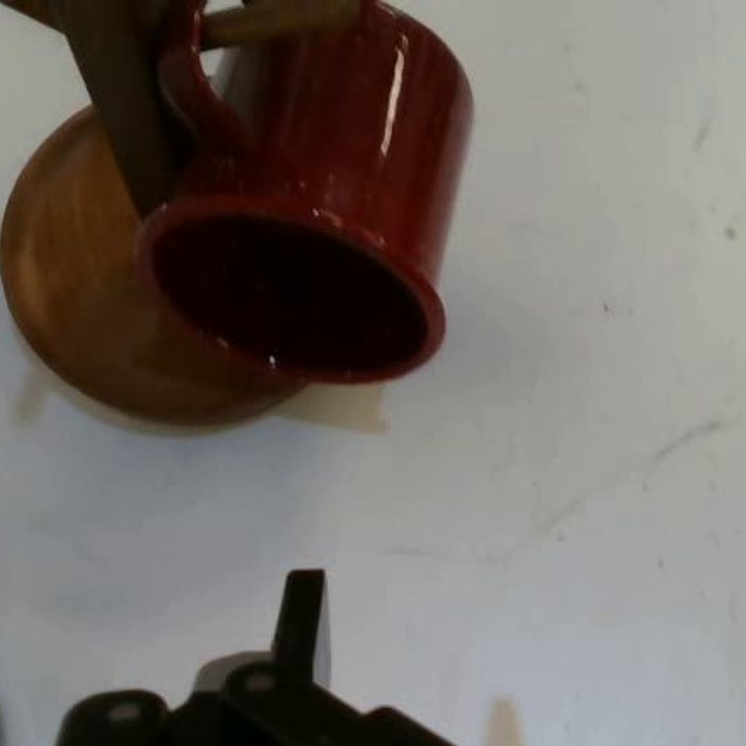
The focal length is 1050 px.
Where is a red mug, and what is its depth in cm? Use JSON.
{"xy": [297, 243], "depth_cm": 37.8}
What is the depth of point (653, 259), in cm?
43.0
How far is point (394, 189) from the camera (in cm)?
30.5
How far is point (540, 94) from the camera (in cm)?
45.8
